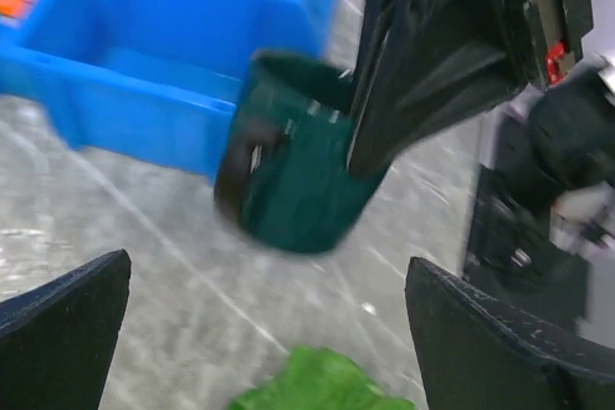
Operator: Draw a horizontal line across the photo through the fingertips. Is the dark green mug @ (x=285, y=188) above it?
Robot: Yes.
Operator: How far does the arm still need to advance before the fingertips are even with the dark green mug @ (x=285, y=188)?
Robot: Approx. 7.5 centimeters.
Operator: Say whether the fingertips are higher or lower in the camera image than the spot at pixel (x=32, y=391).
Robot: Higher.
